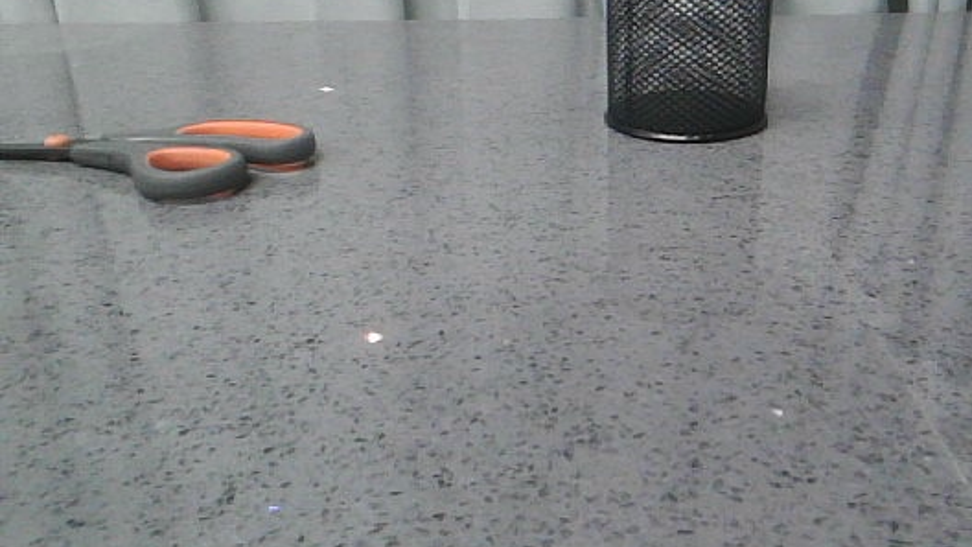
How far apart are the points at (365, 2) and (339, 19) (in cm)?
2.5
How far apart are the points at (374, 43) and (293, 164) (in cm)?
34.3
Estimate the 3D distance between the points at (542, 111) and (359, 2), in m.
0.16
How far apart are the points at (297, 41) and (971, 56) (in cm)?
55.6
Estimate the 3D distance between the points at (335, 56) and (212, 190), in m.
0.38
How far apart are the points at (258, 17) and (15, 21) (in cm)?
18.2
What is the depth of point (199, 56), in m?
0.72
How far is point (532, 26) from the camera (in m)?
0.71
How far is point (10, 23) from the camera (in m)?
0.71
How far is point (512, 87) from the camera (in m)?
0.72
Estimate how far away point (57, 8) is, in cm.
69.6
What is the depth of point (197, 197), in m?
0.36
